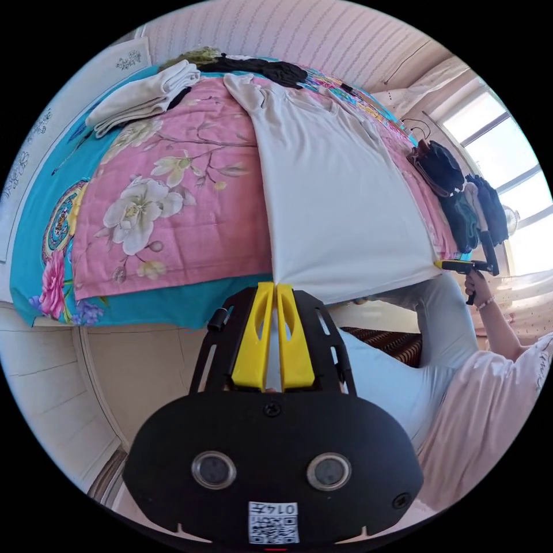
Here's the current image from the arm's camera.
Question: What depth would a depth sensor at the camera report for point [300, 372]? A rough figure will do. Write numbers in words.
Answer: six centimetres

Question: How far into the scene is point [378, 227], counting from the camera? A rough figure will do. Write numbers in words.
Answer: thirty-four centimetres

Question: I'd like the distance from the camera to point [406, 220]. A rough figure will do. Write numbers in words.
Answer: thirty-nine centimetres

Question: Which is further off, point [397, 228] or point [339, 418]?
Answer: point [397, 228]

